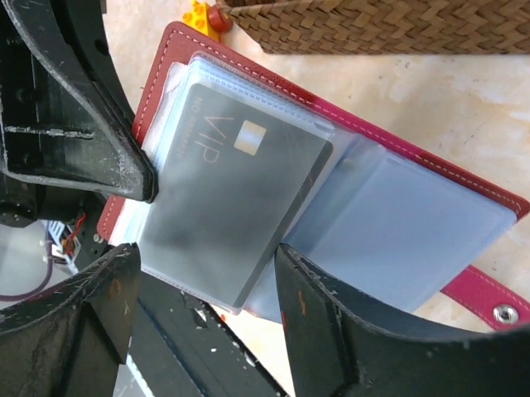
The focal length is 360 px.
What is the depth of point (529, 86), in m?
0.220
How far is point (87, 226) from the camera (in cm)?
48.0
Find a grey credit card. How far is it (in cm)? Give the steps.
Position in the image: (246, 161)
Edge pixels: (160, 171), (286, 229)
Size in the image = √((286 − 160)² + (229 − 171)²) = 139 px
Actual size ≈ 5.3 cm
Depth = focal length × actual size ÷ size in the image = 360 × 5.3 ÷ 139 = 13.7 cm
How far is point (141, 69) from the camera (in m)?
0.462
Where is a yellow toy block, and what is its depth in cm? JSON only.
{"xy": [197, 18], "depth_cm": 36.4}
